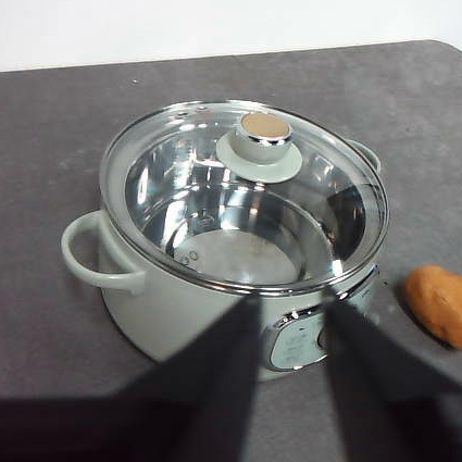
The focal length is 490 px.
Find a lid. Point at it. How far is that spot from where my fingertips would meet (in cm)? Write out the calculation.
Where the fingertips would meet: at (291, 302), depth: about 13.3 cm
Lid: at (244, 198), depth: about 52.1 cm
Forward = object depth - fingertip depth = 52.1 - 13.3 = 38.8 cm
Right of the fingertips: about -5.0 cm
Down from the fingertips: about -3.1 cm
Straight-line distance = sqrt(forward^2 + right^2 + down^2) = sqrt(38.8^2 + (-5.0)^2 + (-3.1)^2) = 39.2 cm
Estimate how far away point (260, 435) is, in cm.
40.0
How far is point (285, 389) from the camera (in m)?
0.433
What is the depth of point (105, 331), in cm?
44.1
